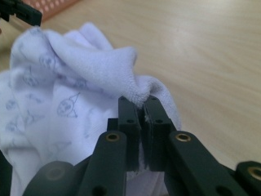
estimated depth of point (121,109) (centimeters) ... 9
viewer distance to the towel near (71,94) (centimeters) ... 17
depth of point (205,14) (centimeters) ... 30
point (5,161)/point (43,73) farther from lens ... point (5,161)
